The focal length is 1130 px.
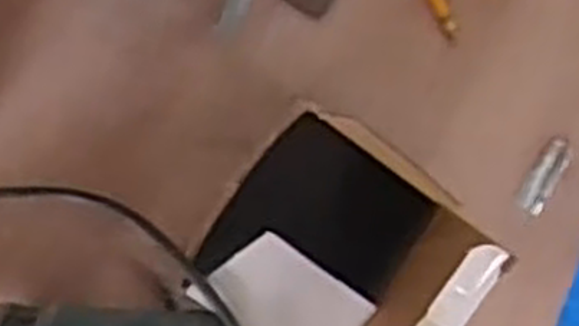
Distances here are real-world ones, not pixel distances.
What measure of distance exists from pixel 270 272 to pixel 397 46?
164 millimetres

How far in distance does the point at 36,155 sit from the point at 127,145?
0.05 metres

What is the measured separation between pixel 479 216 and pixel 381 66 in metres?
0.10

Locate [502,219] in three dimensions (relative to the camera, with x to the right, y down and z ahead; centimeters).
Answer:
(12.5, 3.3, 66.2)

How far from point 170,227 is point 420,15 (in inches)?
7.39

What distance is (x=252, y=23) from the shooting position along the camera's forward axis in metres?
0.63

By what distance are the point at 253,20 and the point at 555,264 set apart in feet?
0.74

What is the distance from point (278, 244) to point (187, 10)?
0.492 feet

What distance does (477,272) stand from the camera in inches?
19.54

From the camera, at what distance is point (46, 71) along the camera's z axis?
0.64 meters

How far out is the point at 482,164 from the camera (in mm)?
659

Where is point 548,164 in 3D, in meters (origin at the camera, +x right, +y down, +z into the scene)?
(0.151, 0.001, 0.663)

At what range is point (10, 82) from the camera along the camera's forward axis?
0.64 meters

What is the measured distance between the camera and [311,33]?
64.4 cm

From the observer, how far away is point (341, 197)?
0.59m

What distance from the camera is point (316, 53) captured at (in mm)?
645

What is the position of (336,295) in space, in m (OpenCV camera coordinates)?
(0.024, 0.068, 0.576)

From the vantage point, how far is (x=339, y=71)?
0.65m
